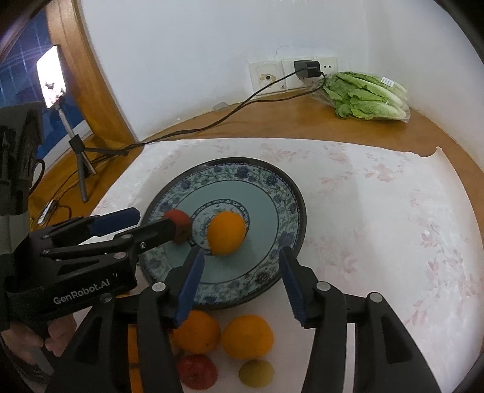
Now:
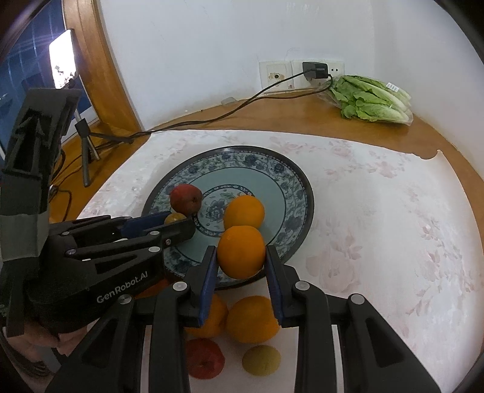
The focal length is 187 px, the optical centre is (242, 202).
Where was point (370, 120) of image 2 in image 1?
[365, 118]
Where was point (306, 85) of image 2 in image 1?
[298, 84]
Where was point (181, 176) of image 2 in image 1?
[174, 192]
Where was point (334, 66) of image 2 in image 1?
[327, 63]
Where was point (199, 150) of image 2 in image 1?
[191, 163]
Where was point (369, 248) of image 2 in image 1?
[365, 261]
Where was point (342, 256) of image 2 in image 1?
[337, 271]
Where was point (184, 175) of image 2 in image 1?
[177, 191]
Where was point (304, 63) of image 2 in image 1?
[295, 63]
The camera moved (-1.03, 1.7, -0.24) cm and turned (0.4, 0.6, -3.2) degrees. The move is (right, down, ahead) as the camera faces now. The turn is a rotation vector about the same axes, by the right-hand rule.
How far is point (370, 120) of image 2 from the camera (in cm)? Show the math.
In image 1: (365, 118)
Lens distortion: too large to triangulate
Depth ≈ 28.0 cm
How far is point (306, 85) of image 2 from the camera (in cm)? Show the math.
In image 1: (298, 84)
Lens distortion: too large to triangulate
Depth ≈ 41.8 cm
